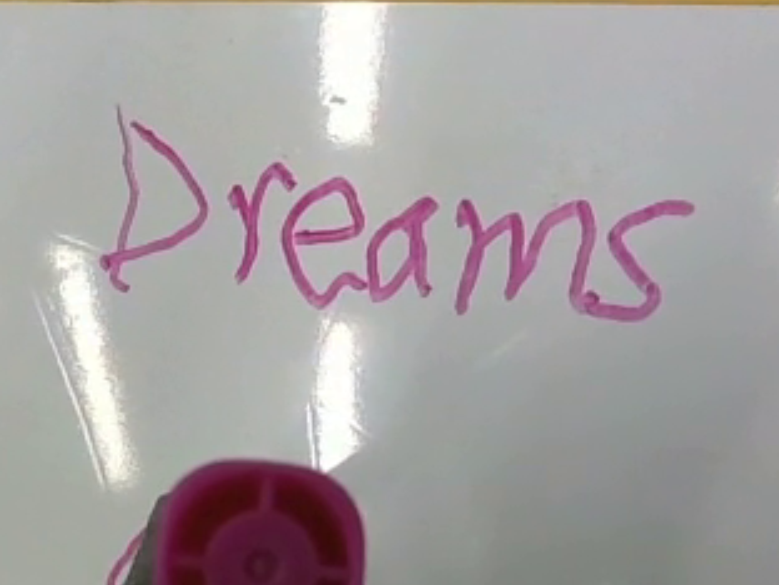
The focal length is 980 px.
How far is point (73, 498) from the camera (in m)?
0.235
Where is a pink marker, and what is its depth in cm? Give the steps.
Location: (263, 543)
Opposite edges: (156, 582), (363, 582)
Size in the image = 363 - 156 = 207 px
True size ≈ 1.4 cm
Depth = focal length × true size / size in the image = 980 × 1.4 / 207 = 6.6 cm
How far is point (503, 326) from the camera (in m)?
0.188
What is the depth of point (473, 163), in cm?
18.6
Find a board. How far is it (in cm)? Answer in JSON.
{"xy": [647, 281], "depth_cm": 17.7}
